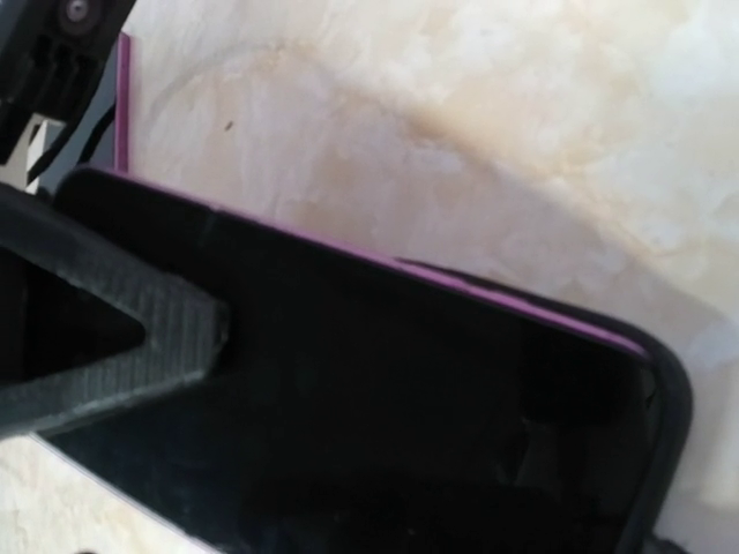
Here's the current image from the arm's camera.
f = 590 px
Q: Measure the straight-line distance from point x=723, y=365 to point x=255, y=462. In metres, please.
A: 0.088 m
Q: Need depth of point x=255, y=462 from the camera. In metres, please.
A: 0.111 m
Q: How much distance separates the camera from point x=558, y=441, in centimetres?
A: 9.4 cm
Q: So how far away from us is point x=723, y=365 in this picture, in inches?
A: 3.6 in
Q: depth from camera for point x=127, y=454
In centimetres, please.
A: 12.2 cm
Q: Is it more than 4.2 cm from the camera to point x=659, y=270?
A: yep
